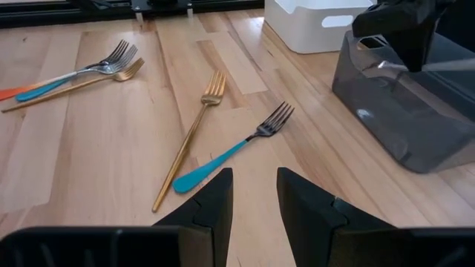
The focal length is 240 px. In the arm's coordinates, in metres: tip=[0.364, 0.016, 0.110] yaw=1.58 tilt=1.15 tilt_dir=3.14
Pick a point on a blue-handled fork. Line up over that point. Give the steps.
Blue-handled fork: pixel (231, 151)
Going straight down, the gripper lands at: (242, 263)
Error right in the image ≈ -0.012 m
Error up in the image ≈ 0.114 m
Image right, in the arm's axes = (cos(yaw), sin(yaw)) = (cos(1.58), sin(1.58)) = (-0.009, 1.000)
Image up, in the arm's axes = (-sin(yaw), cos(yaw)) = (-1.000, -0.009)
Move = error right × image right + error up × image up = -0.012 × (-0.009, 1.000) + 0.114 × (-1.000, -0.009) = (-0.114, -0.013) m
Target = tip + move = (0.364, 0.016) + (-0.114, -0.013) = (0.250, 0.003) m
Length of the move = √((-0.114)² + (-0.013)²) = 0.115 m
Lined up already (within 0.02 m)? 0.115 ≥ 0.02, so no
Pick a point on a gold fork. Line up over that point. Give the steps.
Gold fork: pixel (189, 133)
Going straight down, the gripper lands at: (242, 263)
Error right in the image ≈ -0.062 m
Error up in the image ≈ 0.138 m
Image right, in the arm's axes = (cos(yaw), sin(yaw)) = (cos(1.58), sin(1.58)) = (-0.009, 1.000)
Image up, in the arm's axes = (-sin(yaw), cos(yaw)) = (-1.000, -0.009)
Move = error right × image right + error up × image up = -0.062 × (-0.009, 1.000) + 0.138 × (-1.000, -0.009) = (-0.137, -0.063) m
Target = tip + move = (0.364, 0.016) + (-0.137, -0.063) = (0.227, -0.047) m
Length of the move = √((-0.137)² + (-0.063)²) = 0.151 m
Lined up already (within 0.02 m)? 0.151 ≥ 0.02, so no
